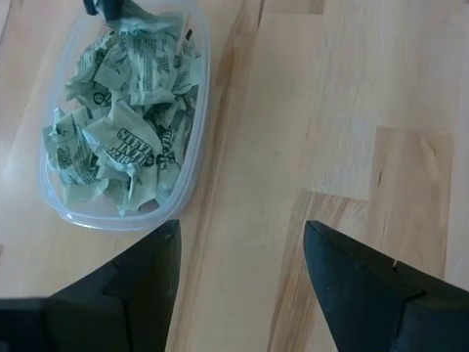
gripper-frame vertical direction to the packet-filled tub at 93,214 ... down
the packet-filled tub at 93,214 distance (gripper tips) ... 4.3 in
